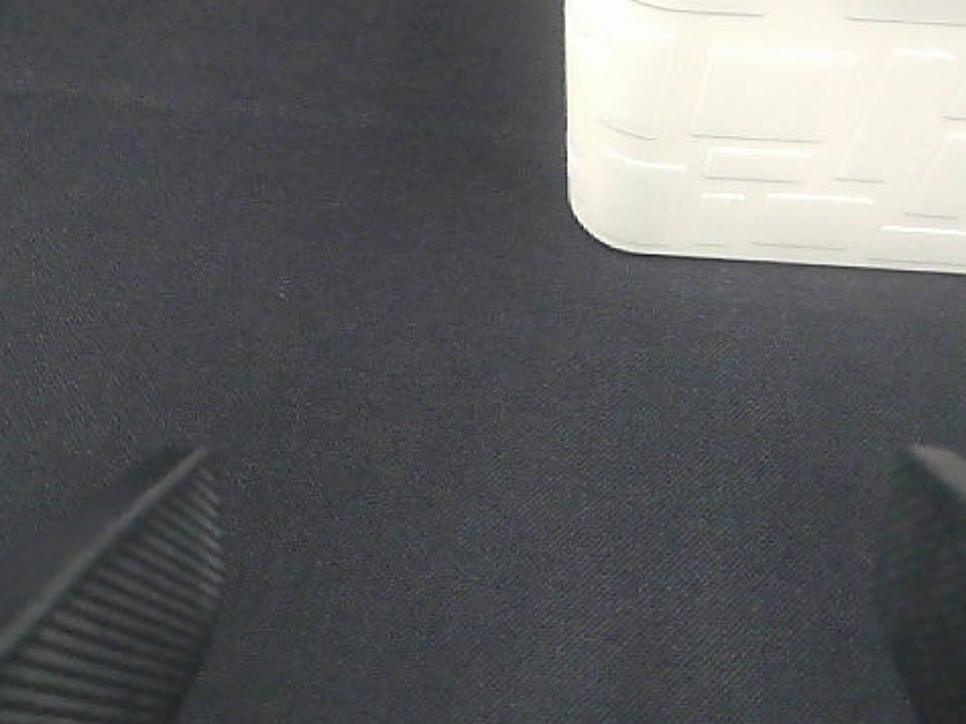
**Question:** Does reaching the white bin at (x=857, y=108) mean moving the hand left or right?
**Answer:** Right, I think.

